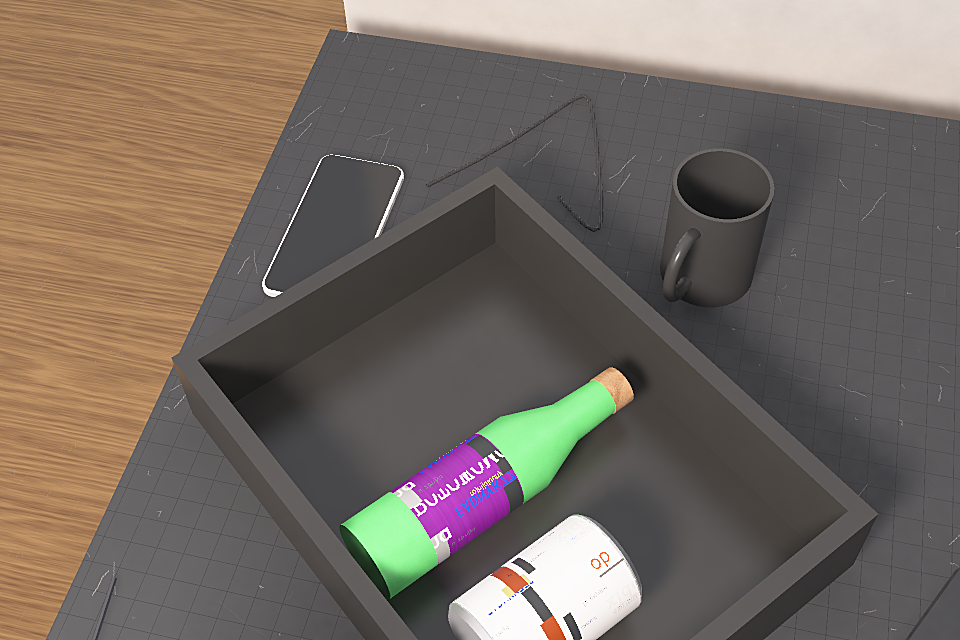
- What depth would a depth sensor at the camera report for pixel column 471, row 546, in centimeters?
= 88.7
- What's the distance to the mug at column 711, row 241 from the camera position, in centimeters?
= 94.9
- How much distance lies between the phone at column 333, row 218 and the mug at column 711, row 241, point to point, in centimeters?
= 32.4
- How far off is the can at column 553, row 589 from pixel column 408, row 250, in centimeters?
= 31.3
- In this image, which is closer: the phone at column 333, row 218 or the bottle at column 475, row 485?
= bottle
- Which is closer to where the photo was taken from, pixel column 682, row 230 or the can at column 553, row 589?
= can at column 553, row 589
